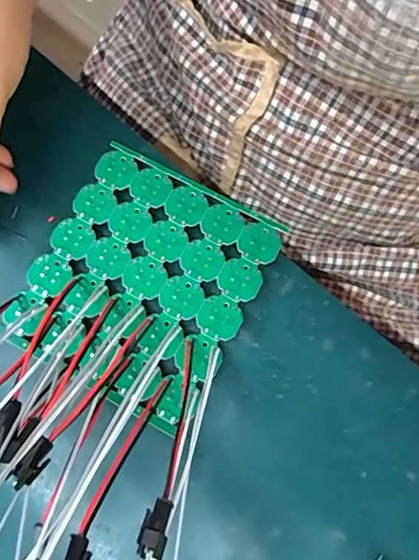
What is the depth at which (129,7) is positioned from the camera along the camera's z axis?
0.38 meters

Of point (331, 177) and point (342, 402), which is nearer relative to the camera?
point (342, 402)

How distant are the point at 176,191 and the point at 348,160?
4.04 inches

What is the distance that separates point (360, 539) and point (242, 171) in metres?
0.22

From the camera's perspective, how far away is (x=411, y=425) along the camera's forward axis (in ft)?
0.79

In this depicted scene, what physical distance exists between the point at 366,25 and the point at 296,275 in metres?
0.12

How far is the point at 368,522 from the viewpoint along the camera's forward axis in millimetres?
231

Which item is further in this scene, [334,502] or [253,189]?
[253,189]

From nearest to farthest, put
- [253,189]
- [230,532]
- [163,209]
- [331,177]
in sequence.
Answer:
[230,532]
[163,209]
[331,177]
[253,189]

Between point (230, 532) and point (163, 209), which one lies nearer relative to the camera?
point (230, 532)

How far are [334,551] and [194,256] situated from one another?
6.07 inches

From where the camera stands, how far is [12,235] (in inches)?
10.06

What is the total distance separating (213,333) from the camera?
0.24 metres

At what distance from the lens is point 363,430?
240mm

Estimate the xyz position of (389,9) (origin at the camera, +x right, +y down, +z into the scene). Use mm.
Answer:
(68, -103, 178)

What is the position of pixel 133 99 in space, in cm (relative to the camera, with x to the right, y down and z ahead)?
(-5.7, -13.6, 35.3)

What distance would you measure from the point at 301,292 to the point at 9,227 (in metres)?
0.16

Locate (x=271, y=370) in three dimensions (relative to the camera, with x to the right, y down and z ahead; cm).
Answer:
(3.1, 4.5, 24.5)

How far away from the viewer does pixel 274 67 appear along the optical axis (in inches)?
10.80

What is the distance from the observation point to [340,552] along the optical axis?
0.23m

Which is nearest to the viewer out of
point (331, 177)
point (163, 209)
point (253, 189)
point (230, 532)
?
point (230, 532)

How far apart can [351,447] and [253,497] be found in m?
0.05

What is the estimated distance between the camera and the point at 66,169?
0.872 ft
